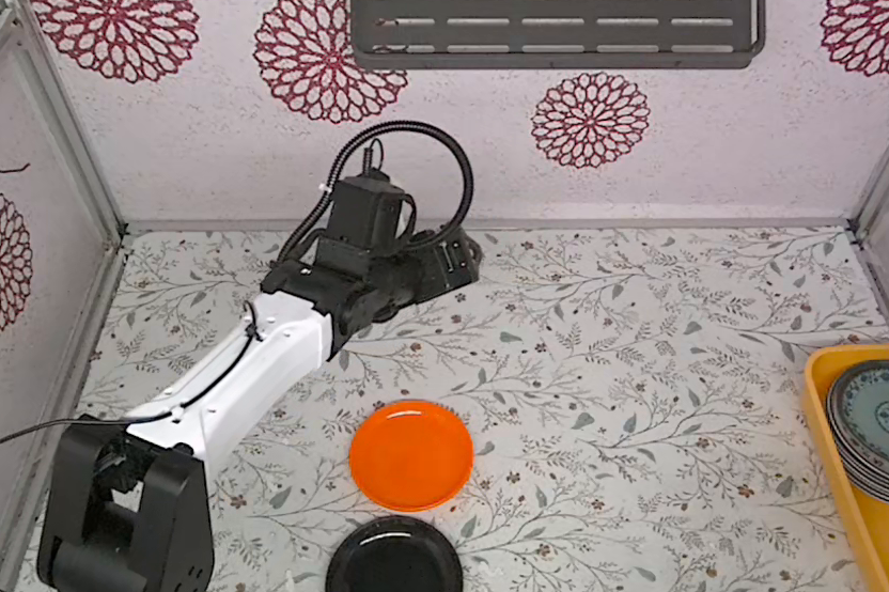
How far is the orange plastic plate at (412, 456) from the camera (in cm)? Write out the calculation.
Physical span ≈ 15.0 cm
Opposite edges: (370, 414), (455, 498)
Span in the image = √((455 - 370)² + (498 - 414)²) = 120 px
Focal length ≈ 790 px
Depth = focal length × physical span / span in the image = 790 × 15.0 / 120 = 98.8 cm
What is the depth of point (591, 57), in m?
0.960
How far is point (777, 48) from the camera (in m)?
1.063
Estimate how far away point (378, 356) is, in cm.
108.4
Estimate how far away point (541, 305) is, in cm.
115.1
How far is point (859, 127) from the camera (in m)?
1.163
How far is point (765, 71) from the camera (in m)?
1.098
